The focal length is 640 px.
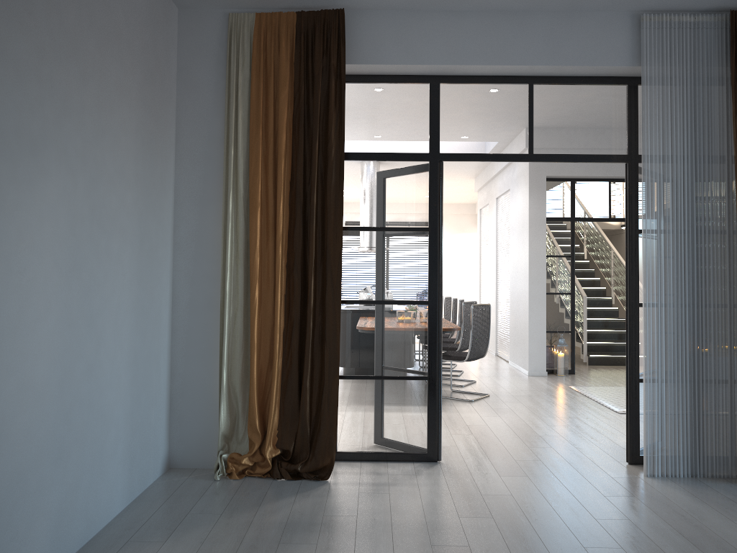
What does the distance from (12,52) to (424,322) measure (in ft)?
9.69

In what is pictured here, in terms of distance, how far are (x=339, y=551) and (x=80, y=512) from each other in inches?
47.6

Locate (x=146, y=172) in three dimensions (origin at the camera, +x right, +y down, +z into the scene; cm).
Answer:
(-131, -51, 375)

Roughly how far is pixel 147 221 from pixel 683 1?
12.0 ft

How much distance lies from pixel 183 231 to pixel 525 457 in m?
2.86

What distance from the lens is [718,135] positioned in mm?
4206

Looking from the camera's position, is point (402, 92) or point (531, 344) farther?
point (531, 344)

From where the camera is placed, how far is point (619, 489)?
152 inches

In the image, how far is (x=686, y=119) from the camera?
166 inches

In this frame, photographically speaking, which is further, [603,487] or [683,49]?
[683,49]

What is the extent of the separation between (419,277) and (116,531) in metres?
2.40

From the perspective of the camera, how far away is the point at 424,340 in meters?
4.45

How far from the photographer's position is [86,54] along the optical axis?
2.96 meters

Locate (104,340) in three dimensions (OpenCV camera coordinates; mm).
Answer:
(-1320, 402, 3193)

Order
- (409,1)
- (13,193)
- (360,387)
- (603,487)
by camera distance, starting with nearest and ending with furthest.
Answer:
1. (13,193)
2. (603,487)
3. (409,1)
4. (360,387)

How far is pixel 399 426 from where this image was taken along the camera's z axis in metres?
4.43

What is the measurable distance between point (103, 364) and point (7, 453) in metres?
0.85

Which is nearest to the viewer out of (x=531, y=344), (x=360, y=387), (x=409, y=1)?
(x=409, y=1)

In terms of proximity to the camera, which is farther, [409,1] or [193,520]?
[409,1]

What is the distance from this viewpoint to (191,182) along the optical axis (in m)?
4.28

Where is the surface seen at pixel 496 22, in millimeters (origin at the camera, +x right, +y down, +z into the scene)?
(860, -1596, 4297)

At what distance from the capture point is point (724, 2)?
4.14m

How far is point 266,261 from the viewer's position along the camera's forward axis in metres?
4.18
